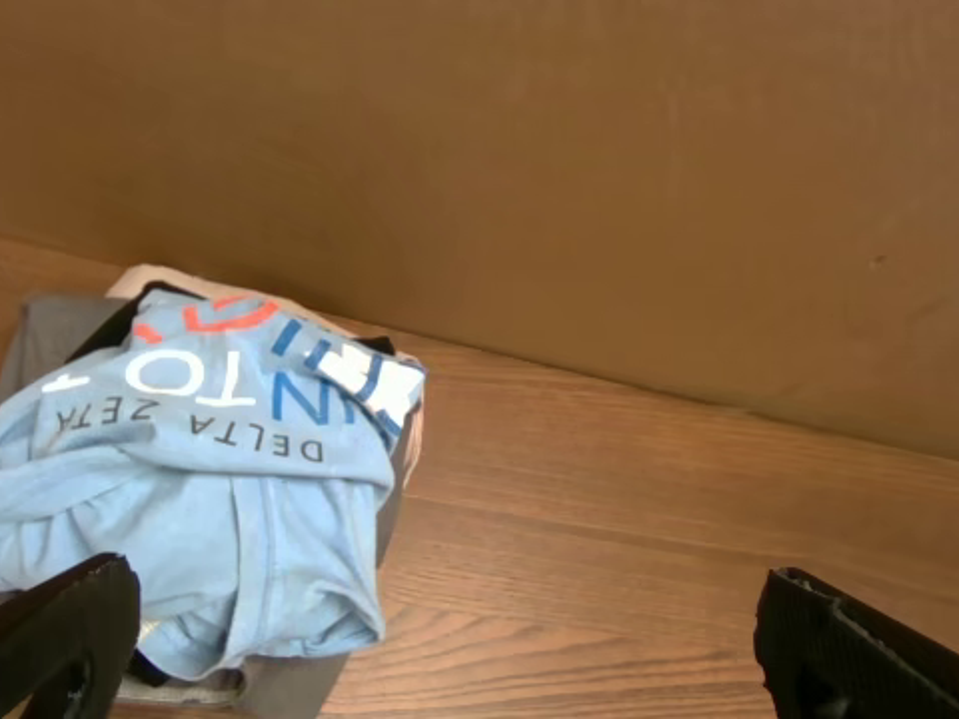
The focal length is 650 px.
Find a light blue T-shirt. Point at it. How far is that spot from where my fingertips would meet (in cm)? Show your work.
Where the fingertips would meet: pixel (445, 590), depth ≈ 9.5 cm
Light blue T-shirt: pixel (184, 456), depth ≈ 32.6 cm
Forward = object depth - fingertip depth = 32.6 - 9.5 = 23.1 cm
Right of the fingertips ≈ -13.3 cm
Down from the fingertips ≈ 1.4 cm
Total distance = √(forward² + right² + down²) = √(23.1² + (-13.3)² + 1.4²) = 26.7 cm
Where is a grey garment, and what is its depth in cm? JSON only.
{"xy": [286, 686], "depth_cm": 41.4}
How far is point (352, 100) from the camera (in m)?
0.41
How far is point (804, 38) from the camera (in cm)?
35.8
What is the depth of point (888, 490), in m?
0.74
